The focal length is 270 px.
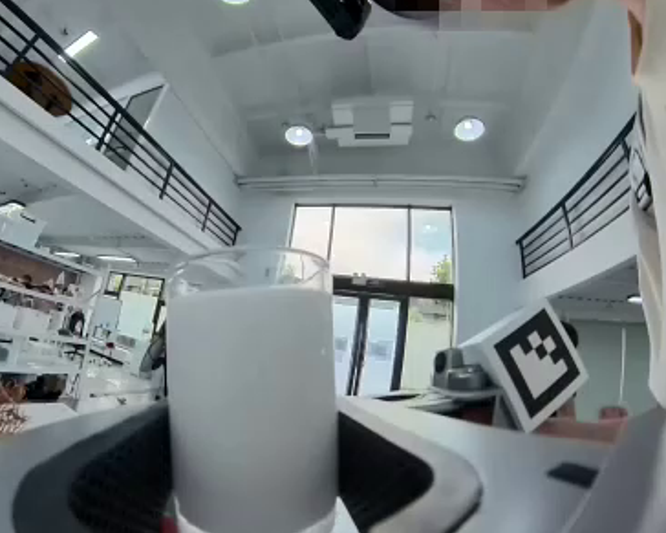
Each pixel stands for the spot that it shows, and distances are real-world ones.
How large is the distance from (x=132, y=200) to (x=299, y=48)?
3.773 metres

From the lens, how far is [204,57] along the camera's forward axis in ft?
13.099

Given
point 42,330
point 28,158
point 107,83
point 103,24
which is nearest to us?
point 28,158

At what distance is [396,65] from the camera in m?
4.256

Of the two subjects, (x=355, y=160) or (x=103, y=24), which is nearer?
(x=103, y=24)

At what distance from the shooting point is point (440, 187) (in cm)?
589.6

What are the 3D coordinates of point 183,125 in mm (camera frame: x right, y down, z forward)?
(-2500, -2552, 4045)

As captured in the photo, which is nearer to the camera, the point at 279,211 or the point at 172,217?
the point at 172,217

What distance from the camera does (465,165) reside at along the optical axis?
5723 millimetres

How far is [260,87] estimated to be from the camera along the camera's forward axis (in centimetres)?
469.5

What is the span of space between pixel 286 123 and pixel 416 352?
5247 millimetres

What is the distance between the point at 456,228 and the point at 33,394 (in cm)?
716.3

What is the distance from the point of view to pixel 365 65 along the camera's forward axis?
14.108 feet

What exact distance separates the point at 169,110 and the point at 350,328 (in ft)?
17.131

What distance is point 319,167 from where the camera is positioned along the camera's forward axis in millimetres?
6040

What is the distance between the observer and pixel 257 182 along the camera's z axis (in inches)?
234.39

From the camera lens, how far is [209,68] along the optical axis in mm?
4203

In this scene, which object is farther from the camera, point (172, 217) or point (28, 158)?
point (172, 217)

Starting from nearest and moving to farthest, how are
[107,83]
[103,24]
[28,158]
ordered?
1. [28,158]
2. [103,24]
3. [107,83]

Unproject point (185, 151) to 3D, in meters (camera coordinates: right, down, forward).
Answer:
(-2.504, -2.090, 4.165)

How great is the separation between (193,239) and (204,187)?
126.0 centimetres

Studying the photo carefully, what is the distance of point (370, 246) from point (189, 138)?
13.628 ft

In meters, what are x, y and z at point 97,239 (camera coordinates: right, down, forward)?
(-4.776, -0.574, 4.320)
